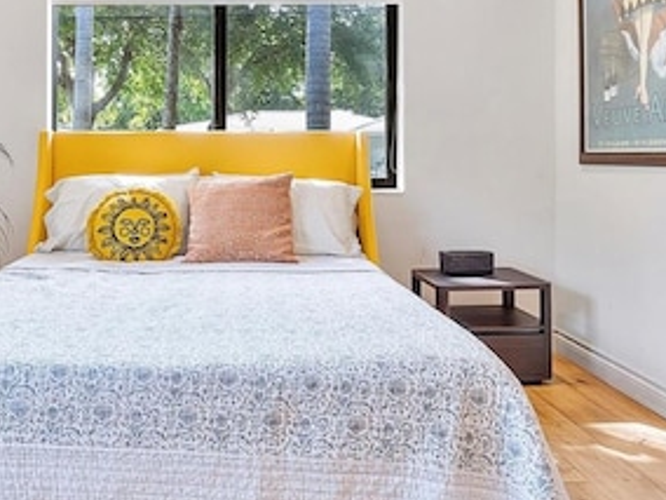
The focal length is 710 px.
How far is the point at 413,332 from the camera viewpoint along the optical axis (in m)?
1.87

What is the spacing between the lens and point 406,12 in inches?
144

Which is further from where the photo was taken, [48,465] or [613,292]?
[613,292]

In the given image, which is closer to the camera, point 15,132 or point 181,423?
point 181,423

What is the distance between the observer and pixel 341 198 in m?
3.29

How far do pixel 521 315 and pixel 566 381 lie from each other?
0.33 metres

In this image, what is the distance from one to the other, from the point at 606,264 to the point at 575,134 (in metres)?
0.65

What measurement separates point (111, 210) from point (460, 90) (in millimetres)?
1924

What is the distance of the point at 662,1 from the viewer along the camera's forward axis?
289 cm

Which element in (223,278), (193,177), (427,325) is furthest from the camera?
(193,177)

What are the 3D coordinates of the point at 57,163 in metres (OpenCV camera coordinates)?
(-1.38, -0.43, 3.35)

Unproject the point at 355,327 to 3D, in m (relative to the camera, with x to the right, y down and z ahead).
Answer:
(0.05, 0.19, 1.90)

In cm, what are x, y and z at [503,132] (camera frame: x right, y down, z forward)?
(86, -62, 382)

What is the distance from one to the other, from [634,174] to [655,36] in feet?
1.90

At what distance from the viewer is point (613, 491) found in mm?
2429

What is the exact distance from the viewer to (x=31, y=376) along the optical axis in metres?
1.53

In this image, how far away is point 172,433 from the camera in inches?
62.0

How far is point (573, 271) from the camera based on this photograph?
3742mm

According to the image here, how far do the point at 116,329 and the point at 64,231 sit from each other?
4.78 ft

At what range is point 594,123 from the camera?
11.4ft

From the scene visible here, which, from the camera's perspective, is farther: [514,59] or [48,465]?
[514,59]

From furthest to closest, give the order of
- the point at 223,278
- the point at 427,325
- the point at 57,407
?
the point at 223,278, the point at 427,325, the point at 57,407

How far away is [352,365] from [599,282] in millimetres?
2194
